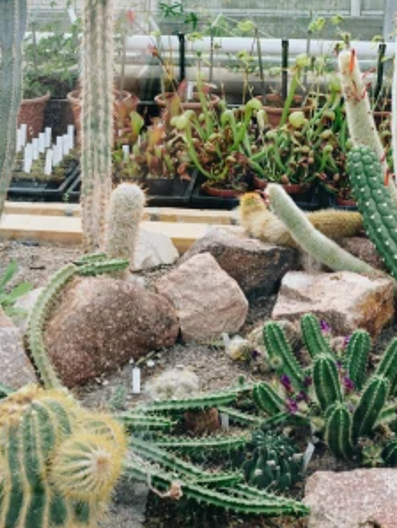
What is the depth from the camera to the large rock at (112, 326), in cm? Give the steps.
Edges: (49, 357), (170, 300)
Real size across the view ≈ 32.2 cm
Size in the image = √((170 - 49)² + (357 - 300)²) = 134 px
Focal length ≈ 1160 px
Depth = focal length · real size / size in the image = 1160 · 32.2 / 134 = 278.7 cm
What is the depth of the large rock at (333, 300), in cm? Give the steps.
Edges: (277, 295), (395, 310)
Real size across the view ≈ 30.6 cm
Size in the image = √((395 - 277)² + (310 - 295)²) = 119 px
Depth = focal length · real size / size in the image = 1160 · 30.6 / 119 = 298.3 cm
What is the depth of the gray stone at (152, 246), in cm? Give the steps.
Edges: (134, 254), (179, 254)
Real size across the view ≈ 13.3 cm
Size in the image = 179 - 134 = 45 px
Depth = focal length · real size / size in the image = 1160 · 13.3 / 45 = 342.8 cm
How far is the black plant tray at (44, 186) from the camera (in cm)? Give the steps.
Edges: (9, 188), (80, 181)
Real size across the view ≈ 23.3 cm
Size in the image = √((80 - 9)² + (188 - 181)²) = 71 px
Depth = focal length · real size / size in the image = 1160 · 23.3 / 71 = 380.7 cm
